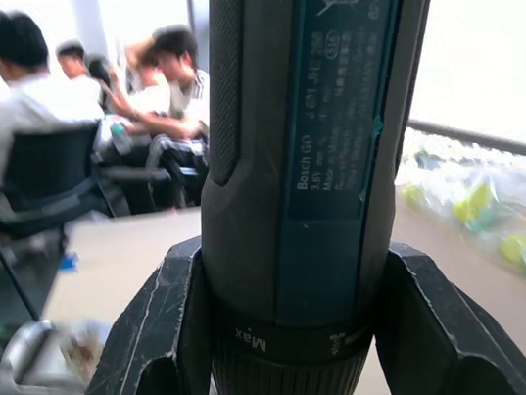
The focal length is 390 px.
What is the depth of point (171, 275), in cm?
7.1
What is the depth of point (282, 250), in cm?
6.3
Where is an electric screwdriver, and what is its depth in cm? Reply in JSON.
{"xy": [314, 49], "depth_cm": 5.4}
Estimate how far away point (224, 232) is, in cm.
6.7
